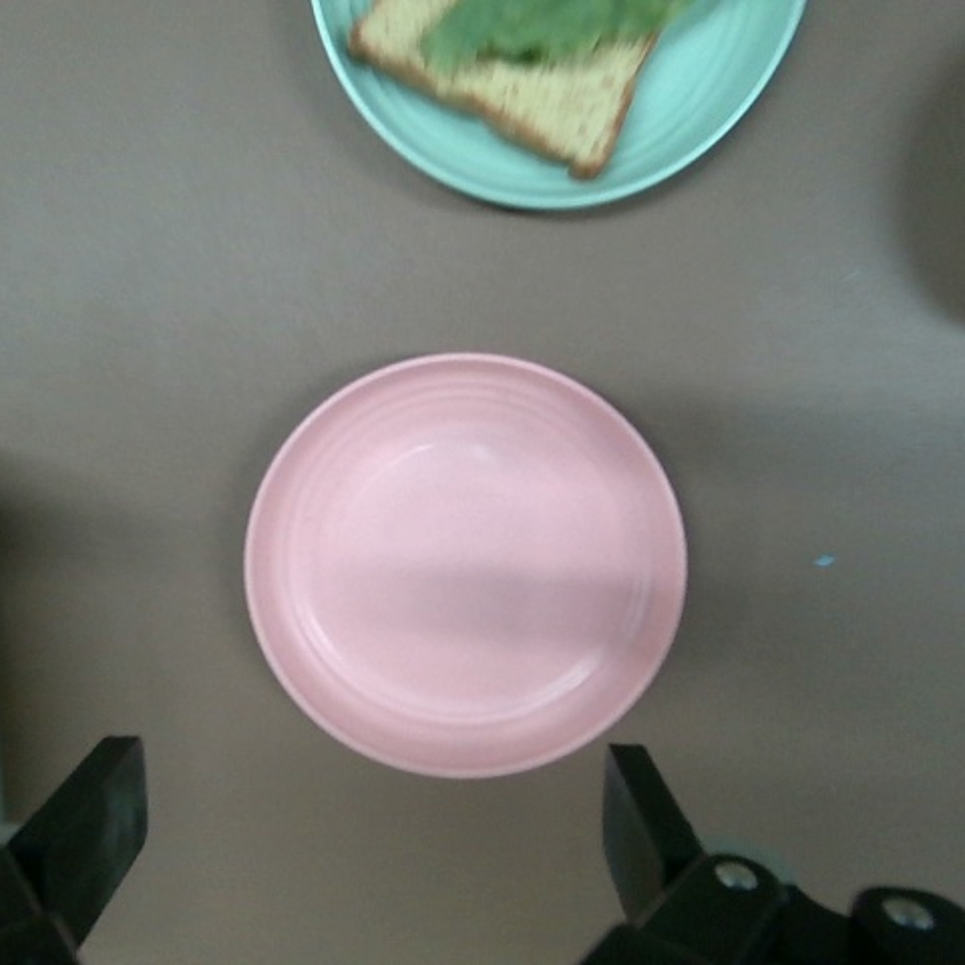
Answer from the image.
Pushing the light blue plate at <710, 65> rightward: does that bring it nearer the image centre?
1: no
2: yes
1
To move the light blue plate at <710, 65> farther from the middle of the picture, which way would it have to go, left or right?
1: right
2: left
1
